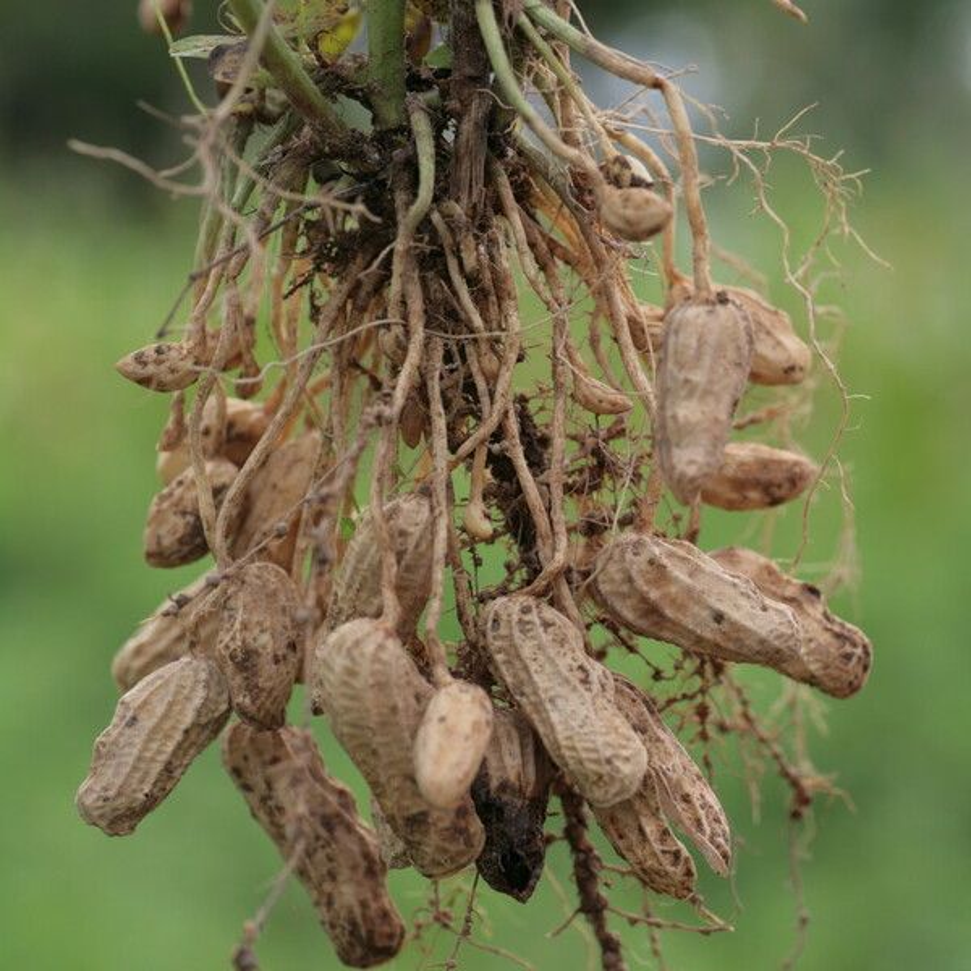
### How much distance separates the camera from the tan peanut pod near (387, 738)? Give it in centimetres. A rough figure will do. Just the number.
44

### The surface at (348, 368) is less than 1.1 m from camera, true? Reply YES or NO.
YES

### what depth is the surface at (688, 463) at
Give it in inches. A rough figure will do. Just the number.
17

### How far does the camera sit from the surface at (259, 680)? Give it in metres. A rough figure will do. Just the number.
0.47

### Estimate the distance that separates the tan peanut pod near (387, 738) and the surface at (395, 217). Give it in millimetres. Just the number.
98

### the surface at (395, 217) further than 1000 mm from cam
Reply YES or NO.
NO

